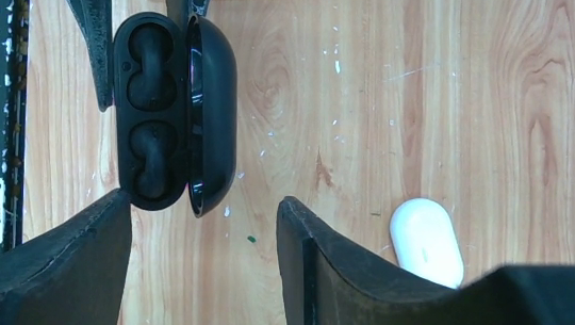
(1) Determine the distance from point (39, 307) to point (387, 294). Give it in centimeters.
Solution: 5.4 cm.
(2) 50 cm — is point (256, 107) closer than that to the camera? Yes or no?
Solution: Yes.
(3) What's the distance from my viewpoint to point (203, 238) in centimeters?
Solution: 30.7 cm.
